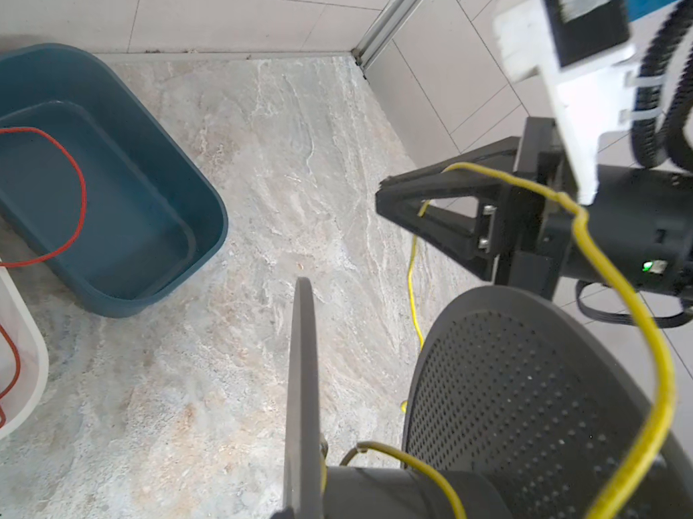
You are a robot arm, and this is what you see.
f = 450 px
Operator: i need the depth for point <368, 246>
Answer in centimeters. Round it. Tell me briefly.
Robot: The estimated depth of point <368, 246> from the camera is 65 cm.
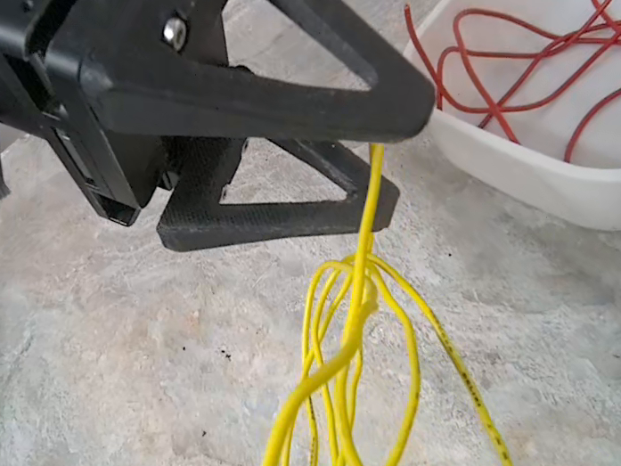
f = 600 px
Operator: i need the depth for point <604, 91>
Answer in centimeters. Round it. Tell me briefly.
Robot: The estimated depth of point <604, 91> from the camera is 37 cm.
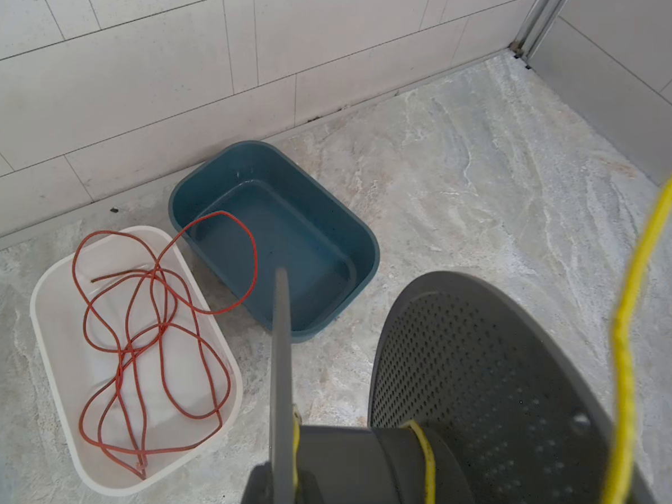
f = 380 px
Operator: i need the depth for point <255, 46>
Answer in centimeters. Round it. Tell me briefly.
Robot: The estimated depth of point <255, 46> from the camera is 48 cm.
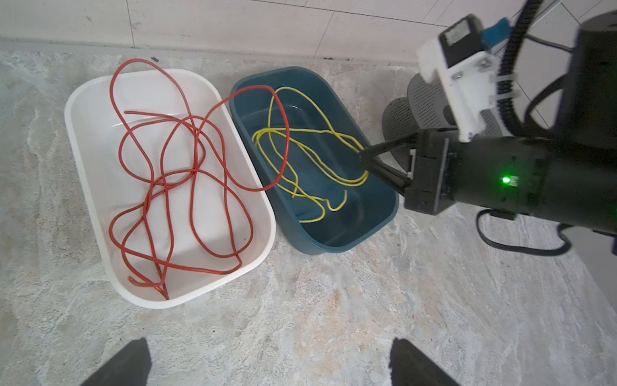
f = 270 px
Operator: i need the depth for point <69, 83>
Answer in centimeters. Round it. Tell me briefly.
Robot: The estimated depth of point <69, 83> from the camera is 31 cm.
